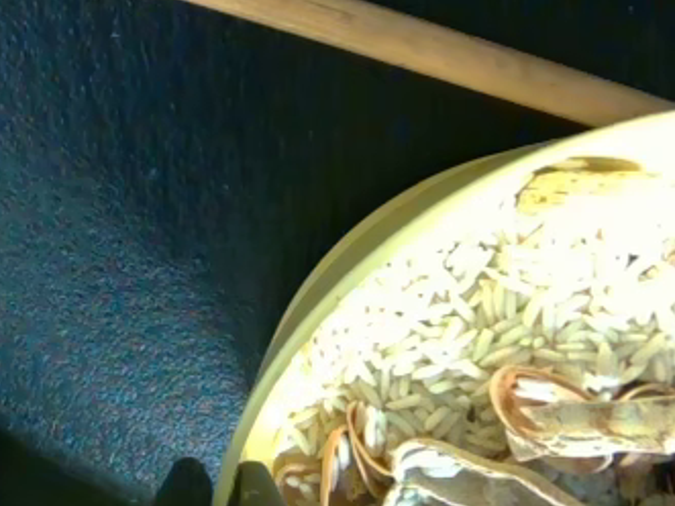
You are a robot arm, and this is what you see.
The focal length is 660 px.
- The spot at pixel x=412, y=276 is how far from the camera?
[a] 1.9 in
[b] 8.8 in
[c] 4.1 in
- c
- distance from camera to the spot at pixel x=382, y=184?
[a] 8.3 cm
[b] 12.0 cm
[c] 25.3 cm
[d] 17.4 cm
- b
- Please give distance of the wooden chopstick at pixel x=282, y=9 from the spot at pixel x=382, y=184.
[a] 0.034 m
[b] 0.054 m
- a
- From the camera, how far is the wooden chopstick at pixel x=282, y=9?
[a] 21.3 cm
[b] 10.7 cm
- b
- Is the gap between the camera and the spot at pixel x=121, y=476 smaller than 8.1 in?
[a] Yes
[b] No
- a
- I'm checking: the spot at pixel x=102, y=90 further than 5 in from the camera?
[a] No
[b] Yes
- a
